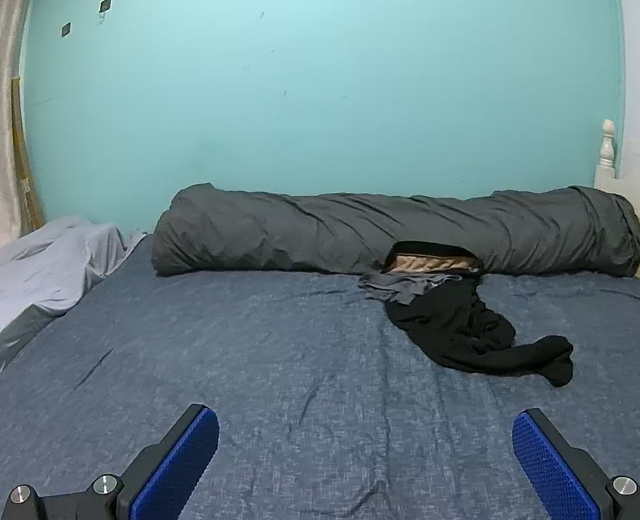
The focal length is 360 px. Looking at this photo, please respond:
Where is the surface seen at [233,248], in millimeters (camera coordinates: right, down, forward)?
(-280, -41, 1128)

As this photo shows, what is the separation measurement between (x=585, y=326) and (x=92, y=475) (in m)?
1.189

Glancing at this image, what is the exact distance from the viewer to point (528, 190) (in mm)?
1246

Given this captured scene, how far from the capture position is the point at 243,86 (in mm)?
1260

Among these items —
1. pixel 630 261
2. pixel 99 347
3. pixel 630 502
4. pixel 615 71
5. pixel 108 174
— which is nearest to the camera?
pixel 630 502

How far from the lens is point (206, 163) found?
1.379 meters

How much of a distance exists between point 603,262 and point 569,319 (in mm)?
347

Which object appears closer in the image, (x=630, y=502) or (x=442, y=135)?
(x=630, y=502)

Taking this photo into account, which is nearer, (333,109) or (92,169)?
(333,109)

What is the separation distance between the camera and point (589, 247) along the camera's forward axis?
3.139 ft

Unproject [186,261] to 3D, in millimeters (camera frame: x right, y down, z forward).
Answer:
(-453, -5, 1149)

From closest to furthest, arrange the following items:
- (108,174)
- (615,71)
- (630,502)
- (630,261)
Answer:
(630,502) → (630,261) → (615,71) → (108,174)

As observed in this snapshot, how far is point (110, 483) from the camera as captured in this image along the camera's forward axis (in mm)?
64

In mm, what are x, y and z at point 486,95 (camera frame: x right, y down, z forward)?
(605, -648, 1155)

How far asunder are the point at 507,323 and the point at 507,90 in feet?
3.057

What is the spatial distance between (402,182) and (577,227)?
2.182 ft

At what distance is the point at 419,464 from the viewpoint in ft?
1.580

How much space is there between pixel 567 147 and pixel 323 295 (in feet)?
3.785

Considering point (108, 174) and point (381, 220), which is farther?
point (108, 174)

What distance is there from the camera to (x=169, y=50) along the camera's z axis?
122.0 centimetres

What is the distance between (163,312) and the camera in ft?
3.145

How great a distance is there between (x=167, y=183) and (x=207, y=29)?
2.211ft

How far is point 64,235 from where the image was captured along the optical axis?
1264 mm
